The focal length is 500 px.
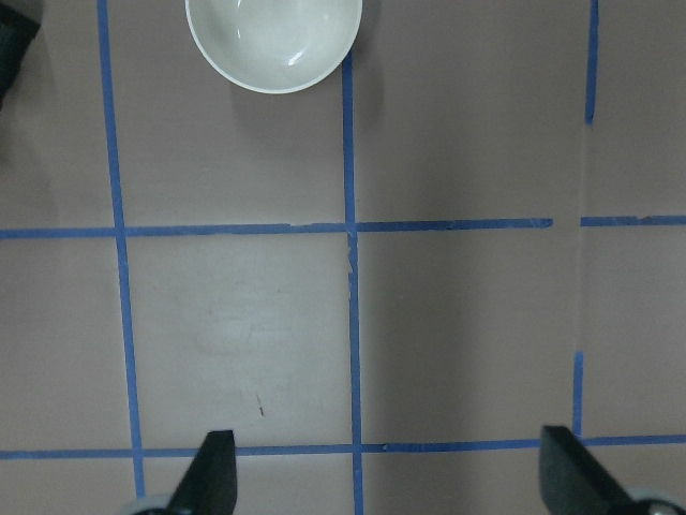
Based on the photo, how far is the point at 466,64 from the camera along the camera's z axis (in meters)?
0.49

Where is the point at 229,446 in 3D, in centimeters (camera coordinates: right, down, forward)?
(-3.3, 5.2, 13.7)

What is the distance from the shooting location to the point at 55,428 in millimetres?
563

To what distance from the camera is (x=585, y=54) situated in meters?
0.49

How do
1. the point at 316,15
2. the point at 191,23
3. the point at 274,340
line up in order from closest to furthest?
the point at 191,23, the point at 316,15, the point at 274,340

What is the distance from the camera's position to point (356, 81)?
1.635 ft

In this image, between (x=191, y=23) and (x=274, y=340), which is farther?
(x=274, y=340)

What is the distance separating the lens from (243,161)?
1.678 ft

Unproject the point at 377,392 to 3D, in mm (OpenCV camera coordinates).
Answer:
(29, 151, 555)

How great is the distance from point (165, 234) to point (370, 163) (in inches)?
8.87

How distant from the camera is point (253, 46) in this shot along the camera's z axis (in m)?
0.49

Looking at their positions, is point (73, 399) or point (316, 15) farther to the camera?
point (73, 399)

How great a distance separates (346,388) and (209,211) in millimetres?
242

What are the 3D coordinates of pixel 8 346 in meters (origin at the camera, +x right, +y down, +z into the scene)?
(-0.376, 0.098, 0.546)

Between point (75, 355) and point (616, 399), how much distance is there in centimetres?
60.1

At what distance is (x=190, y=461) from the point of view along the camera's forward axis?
0.57 metres

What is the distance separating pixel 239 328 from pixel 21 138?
0.29 metres

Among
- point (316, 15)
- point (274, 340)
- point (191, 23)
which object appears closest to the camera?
point (191, 23)

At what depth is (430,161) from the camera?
512mm

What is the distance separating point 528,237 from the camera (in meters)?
0.53

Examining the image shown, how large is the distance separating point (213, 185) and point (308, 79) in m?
0.15

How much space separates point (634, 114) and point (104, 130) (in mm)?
534

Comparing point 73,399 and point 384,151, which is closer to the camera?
point 384,151
